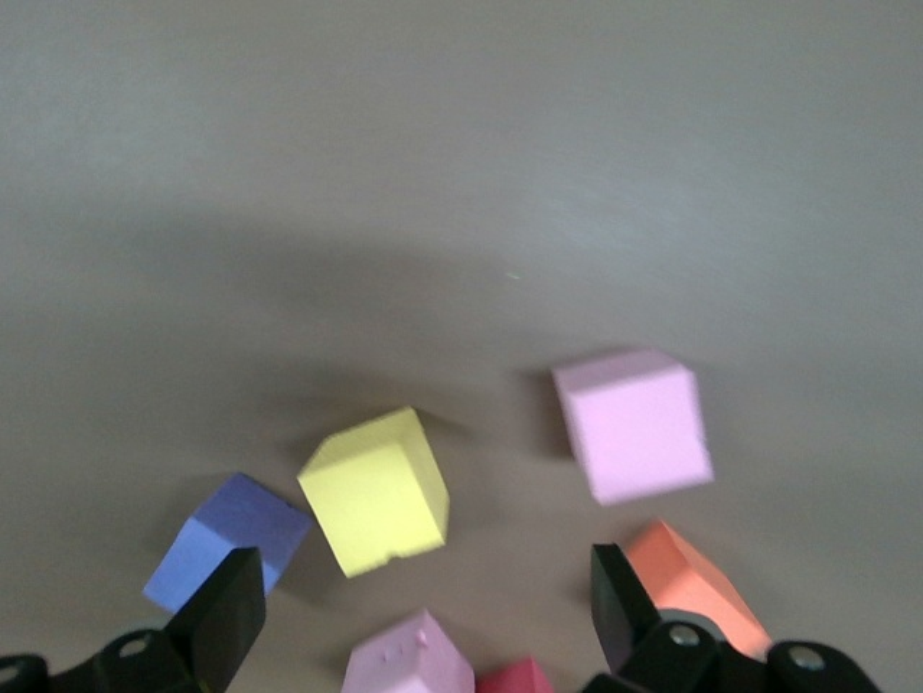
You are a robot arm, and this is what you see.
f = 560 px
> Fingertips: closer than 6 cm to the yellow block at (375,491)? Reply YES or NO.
NO
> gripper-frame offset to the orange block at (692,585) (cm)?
13.5 cm to the right, then 8.3 cm down, then 12.5 cm forward
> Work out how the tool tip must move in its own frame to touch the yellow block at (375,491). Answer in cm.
3.4 cm to the left, then 2.9 cm down, then 12.5 cm forward
